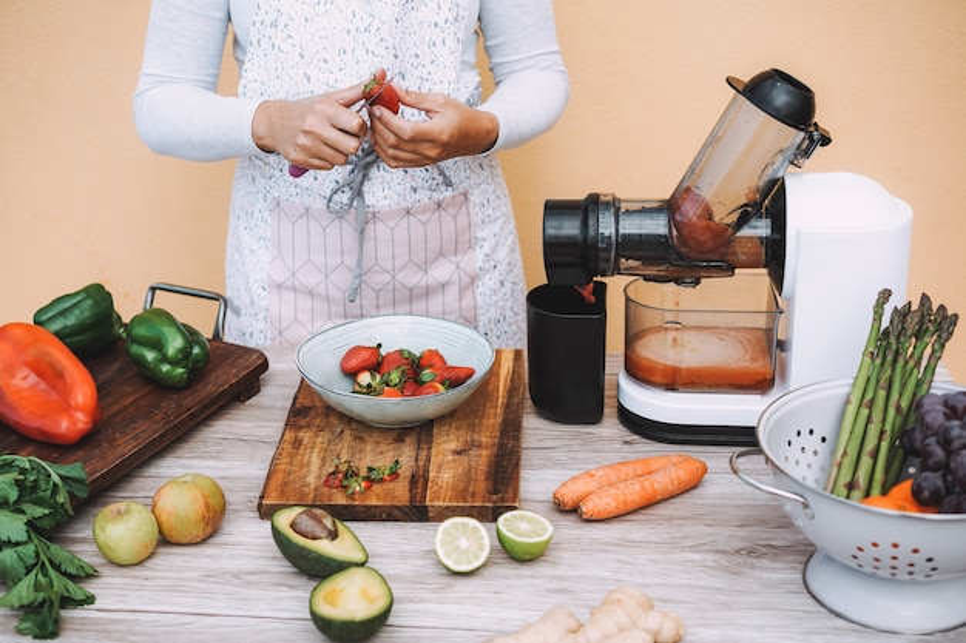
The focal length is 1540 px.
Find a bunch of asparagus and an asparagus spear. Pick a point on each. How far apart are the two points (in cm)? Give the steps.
Bunch of asparagus: at (888, 395), depth ≈ 137.9 cm
Asparagus spear: at (858, 387), depth ≈ 139.1 cm
Offset in the image plane ≈ 2.4 cm
Depth offset = 139.1 − 137.9 = 1.2 cm
Distance = √(offset in the image plane² + depth offset²) = √(2.4² + 1.2²) = 2.7 cm
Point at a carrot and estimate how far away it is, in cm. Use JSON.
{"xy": [608, 477], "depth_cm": 149.6}
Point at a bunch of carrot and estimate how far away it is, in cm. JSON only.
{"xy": [628, 484], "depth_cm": 147.2}
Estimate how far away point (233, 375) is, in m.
1.692
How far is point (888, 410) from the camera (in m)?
1.374
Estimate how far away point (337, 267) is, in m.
1.918
